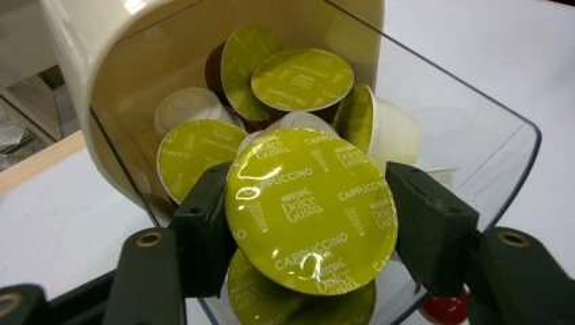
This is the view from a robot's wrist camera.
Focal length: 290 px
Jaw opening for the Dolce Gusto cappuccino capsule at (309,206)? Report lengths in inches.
1.9 inches.

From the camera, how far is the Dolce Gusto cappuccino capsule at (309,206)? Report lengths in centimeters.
8.2 centimeters.

